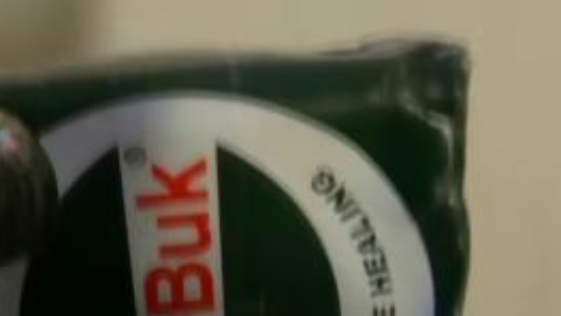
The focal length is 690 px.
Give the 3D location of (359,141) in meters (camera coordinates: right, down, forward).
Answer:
(0.008, -0.002, 0.077)

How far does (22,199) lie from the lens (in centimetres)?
7.0

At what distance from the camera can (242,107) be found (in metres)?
0.074

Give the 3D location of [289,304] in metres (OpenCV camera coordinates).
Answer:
(0.001, 0.016, 0.077)

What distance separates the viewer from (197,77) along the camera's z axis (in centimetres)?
7.3

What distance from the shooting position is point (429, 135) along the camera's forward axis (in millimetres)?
78

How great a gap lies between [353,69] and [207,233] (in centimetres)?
2.3

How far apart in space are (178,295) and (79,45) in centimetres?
12.9

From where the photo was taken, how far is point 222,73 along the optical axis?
74 millimetres

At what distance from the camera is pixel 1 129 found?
0.069 metres

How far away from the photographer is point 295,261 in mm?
77

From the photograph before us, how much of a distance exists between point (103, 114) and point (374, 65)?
2.9 cm

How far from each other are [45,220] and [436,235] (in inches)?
1.68

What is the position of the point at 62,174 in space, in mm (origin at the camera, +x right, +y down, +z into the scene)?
(-23, 2, 71)

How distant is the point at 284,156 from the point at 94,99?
2.1 cm

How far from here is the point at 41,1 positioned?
0.174 metres

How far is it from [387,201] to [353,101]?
0.012 metres

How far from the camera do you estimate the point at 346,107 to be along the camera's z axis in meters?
0.076
